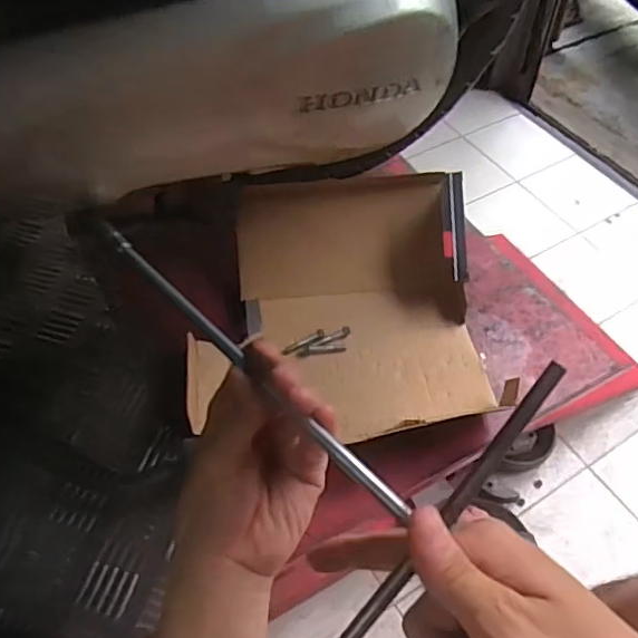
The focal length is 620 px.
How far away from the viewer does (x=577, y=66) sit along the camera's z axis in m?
1.710

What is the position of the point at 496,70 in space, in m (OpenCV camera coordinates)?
(0.429, -0.599, 1.506)

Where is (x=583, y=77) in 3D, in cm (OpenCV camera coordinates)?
(70.8, -64.5, 166.6)

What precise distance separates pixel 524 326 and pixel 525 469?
45.9 centimetres

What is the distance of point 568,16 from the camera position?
181.3cm

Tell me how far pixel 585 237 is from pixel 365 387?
3.104 ft

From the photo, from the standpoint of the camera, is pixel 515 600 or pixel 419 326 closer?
pixel 515 600

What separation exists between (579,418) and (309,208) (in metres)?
0.673

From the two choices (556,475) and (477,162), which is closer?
(556,475)

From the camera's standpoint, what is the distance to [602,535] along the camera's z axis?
0.941 m

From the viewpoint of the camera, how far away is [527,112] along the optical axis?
1.521 meters

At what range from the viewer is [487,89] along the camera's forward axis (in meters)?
1.523

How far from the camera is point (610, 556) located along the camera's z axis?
3.023 ft

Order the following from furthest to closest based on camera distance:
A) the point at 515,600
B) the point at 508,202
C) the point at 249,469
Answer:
1. the point at 508,202
2. the point at 249,469
3. the point at 515,600

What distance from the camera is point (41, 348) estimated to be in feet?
1.826

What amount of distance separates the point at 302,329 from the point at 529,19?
122.1 centimetres

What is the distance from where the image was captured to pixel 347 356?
570 mm

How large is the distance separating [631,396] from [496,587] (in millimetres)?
964

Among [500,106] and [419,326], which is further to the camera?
[500,106]

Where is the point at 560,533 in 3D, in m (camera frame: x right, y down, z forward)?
(0.363, 0.323, 0.934)

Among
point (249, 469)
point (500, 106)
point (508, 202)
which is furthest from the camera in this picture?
point (500, 106)

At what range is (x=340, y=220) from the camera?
0.600 metres

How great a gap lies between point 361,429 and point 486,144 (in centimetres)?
110.9
